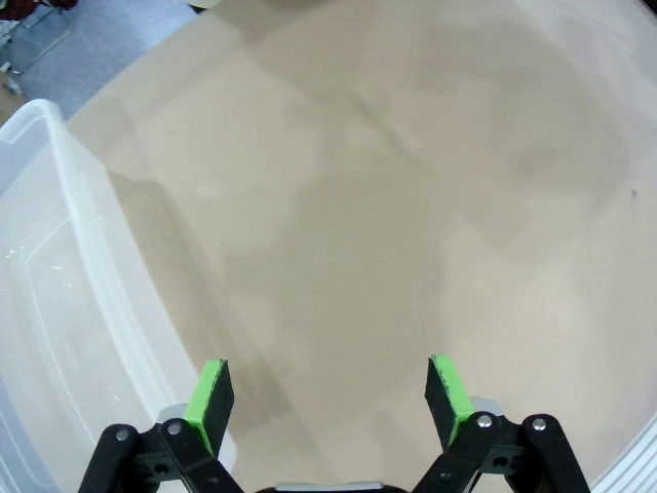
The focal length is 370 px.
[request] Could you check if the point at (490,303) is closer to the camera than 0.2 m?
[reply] No.
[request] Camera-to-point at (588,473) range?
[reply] About 0.220 m.
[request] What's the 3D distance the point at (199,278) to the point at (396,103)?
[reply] About 0.205 m.
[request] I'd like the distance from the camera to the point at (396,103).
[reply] About 0.275 m.
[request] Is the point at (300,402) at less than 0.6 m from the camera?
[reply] Yes.
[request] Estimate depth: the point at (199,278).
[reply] About 0.267 m.
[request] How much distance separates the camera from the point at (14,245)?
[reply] About 0.290 m.
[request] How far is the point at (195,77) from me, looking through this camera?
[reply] About 0.296 m.
